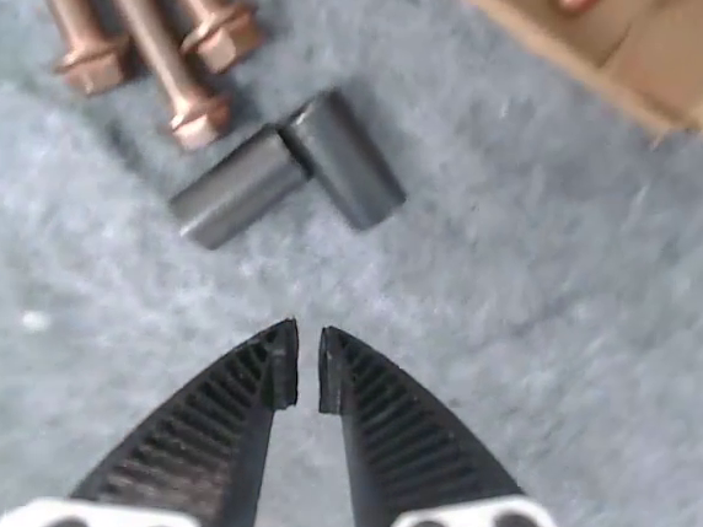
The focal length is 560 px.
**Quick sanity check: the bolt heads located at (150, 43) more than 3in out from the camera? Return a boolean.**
True

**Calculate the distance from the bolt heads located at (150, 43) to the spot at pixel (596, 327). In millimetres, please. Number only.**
154

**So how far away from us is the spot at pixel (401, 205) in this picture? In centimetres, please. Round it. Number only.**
16

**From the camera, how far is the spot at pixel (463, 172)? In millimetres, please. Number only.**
159

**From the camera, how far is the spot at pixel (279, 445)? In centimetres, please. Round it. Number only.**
19

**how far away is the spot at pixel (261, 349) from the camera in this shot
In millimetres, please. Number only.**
119

